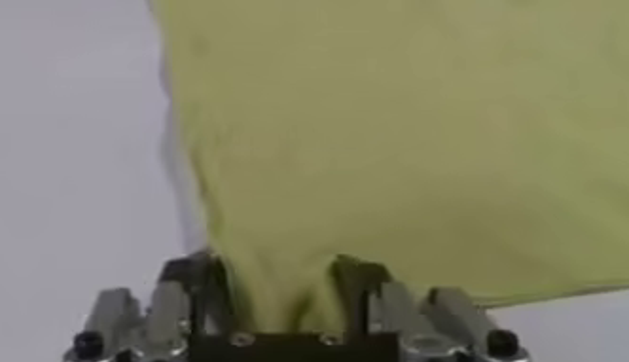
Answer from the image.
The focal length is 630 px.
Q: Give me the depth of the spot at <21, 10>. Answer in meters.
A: The depth is 0.35 m.
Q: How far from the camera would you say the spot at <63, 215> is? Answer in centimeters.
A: It's about 24 cm away.
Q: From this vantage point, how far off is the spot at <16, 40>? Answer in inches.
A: The camera is 13 in from the spot at <16, 40>.
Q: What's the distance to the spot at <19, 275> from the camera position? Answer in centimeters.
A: 22 cm.
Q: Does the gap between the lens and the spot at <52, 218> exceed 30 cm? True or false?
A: False.
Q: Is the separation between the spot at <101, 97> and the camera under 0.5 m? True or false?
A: True.
